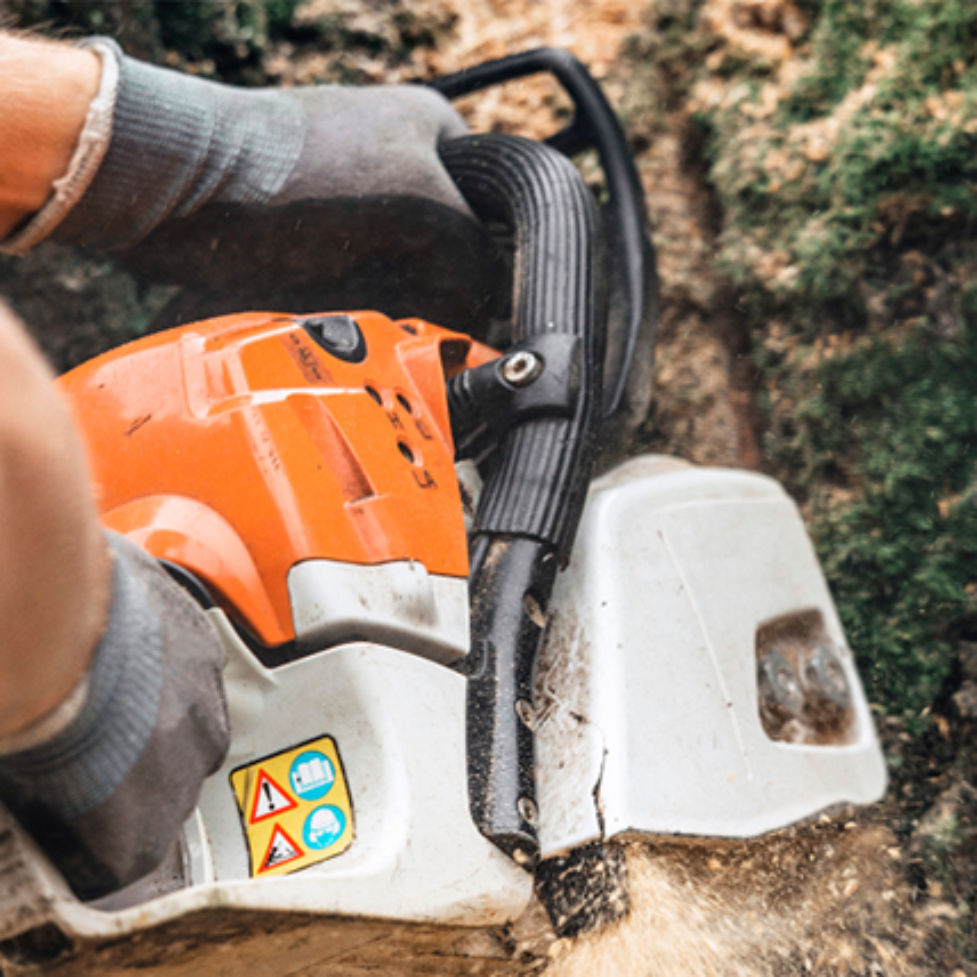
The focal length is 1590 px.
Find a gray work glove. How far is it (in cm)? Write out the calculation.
Location: (284, 197)
Endpoints: (97, 156), (489, 238)
Size in pixels = √((489 - 97)² + (238 - 156)²) = 400 px
Actual size ≈ 18.9 cm
Depth = focal length · actual size / size in pixels = 1590 · 18.9 / 400 = 75.1 cm
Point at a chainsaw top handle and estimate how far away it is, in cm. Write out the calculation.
Location: (544, 407)
Endpoints: (503, 845), (571, 58)
Size in pixels = √((571 - 503)² + (845 - 58)²) = 790 px
Actual size ≈ 36.0 cm
Depth = focal length · actual size / size in pixels = 1590 · 36.0 / 790 = 72.5 cm
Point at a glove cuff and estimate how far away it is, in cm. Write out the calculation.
Location: (99, 706)
Endpoints: (55, 811), (142, 553)
Size in pixels = √((142 - 55)² + (811 - 553)²) = 272 px
Actual size ≈ 8.8 cm
Depth = focal length · actual size / size in pixels = 1590 · 8.8 / 272 = 51.4 cm
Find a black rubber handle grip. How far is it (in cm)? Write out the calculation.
Location: (537, 311)
Endpoints: (523, 138), (560, 553)
Size in pixels = √((560 - 523)² + (553 - 138)²) = 417 px
Actual size ≈ 19.6 cm
Depth = focal length · actual size / size in pixels = 1590 · 19.6 / 417 = 74.7 cm
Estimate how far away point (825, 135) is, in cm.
92.6
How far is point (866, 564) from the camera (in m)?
0.904
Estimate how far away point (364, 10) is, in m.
0.996
